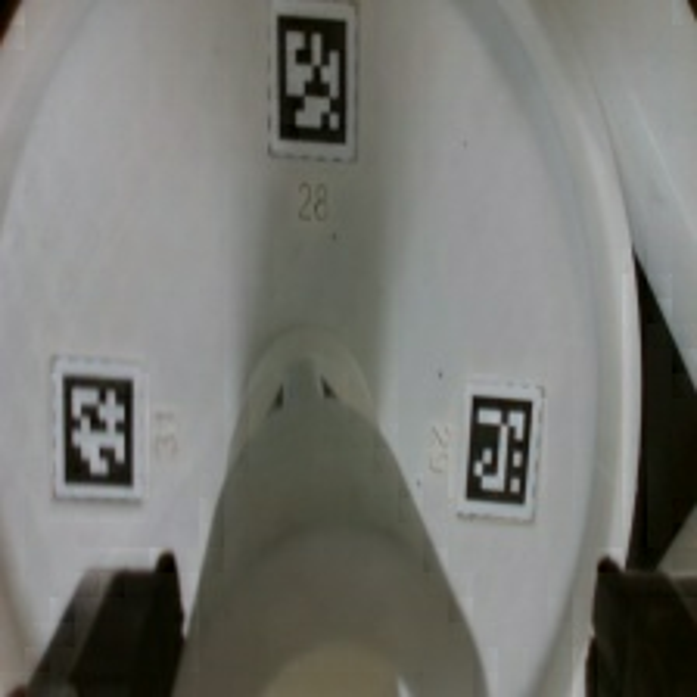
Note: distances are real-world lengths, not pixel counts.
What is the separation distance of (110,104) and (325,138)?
6.1cm

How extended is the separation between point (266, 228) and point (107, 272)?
0.05 metres

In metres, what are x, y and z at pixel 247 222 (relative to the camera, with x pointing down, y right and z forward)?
(-0.020, -0.032, 0.146)

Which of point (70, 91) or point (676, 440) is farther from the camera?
point (676, 440)

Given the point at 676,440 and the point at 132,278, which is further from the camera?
the point at 676,440

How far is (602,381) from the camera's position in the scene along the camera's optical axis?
0.16m

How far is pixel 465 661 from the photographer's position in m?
0.06

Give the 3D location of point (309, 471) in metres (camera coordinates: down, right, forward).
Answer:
(0.011, -0.007, 0.075)

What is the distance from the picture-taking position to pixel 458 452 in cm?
16.0

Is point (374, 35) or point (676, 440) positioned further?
point (676, 440)

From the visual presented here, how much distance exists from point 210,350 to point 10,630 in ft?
0.25

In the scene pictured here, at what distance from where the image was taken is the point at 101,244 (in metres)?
0.14

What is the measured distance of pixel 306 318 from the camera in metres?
0.15

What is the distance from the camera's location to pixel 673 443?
0.553 feet

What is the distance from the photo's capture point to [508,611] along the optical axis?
168mm

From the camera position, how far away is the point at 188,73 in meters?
0.14

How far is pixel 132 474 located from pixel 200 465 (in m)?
0.02

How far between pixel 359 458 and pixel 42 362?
113mm

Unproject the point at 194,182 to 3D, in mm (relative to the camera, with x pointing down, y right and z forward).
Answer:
(-26, -46, 144)

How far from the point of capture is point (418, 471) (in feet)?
0.52
